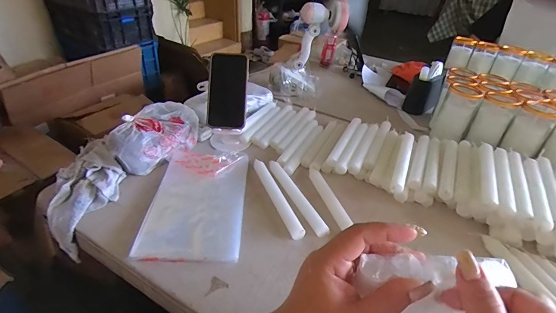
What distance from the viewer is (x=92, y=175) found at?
57.4cm

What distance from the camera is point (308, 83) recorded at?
0.971 m

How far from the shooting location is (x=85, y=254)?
65.5 cm

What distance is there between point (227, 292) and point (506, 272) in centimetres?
32.6

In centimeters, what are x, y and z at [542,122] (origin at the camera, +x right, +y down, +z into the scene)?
(55.7, -7.2, 64.7)

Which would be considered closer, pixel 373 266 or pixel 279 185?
pixel 373 266

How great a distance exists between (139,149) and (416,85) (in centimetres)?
75.1

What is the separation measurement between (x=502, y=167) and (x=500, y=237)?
134 mm

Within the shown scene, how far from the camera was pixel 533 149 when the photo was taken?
67.1 centimetres

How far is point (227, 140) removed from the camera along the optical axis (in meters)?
0.716

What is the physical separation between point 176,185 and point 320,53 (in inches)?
34.25

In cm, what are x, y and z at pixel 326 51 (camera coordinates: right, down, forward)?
(18.9, -40.6, 118.9)

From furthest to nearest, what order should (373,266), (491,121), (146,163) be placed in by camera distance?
(491,121)
(146,163)
(373,266)

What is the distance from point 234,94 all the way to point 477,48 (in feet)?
3.083

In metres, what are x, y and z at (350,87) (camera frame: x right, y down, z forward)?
(0.244, -0.233, 1.041)

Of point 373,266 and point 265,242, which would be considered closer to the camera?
point 373,266

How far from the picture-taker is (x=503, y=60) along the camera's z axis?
1.048m

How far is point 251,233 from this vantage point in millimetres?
498

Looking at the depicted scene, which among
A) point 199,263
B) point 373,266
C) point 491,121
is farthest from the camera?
point 491,121

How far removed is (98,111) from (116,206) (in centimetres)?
123.5

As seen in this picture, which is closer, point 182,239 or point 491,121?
point 182,239

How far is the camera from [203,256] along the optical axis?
45.7 cm

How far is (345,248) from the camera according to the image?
0.225 meters
